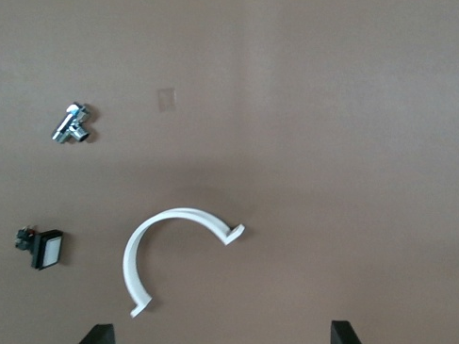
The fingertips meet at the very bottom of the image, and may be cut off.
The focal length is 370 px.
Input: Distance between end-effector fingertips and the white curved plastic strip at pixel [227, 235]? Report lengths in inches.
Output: Looks like 12 inches.
